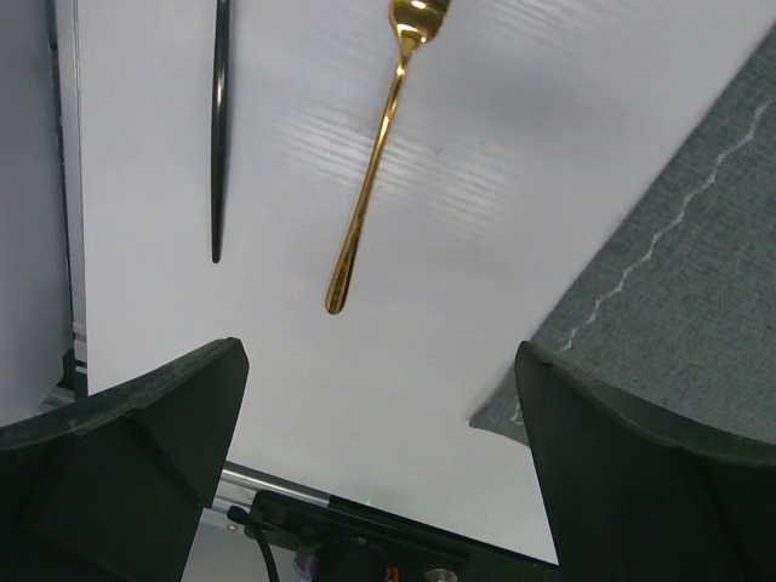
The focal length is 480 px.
[request] How far left or right of the fingertips is the gold fork?
[reply] right by 0.013 m
[request] In the approach direction, what's the distance between the fingertips and the gold fork?
[reply] approx. 0.134 m
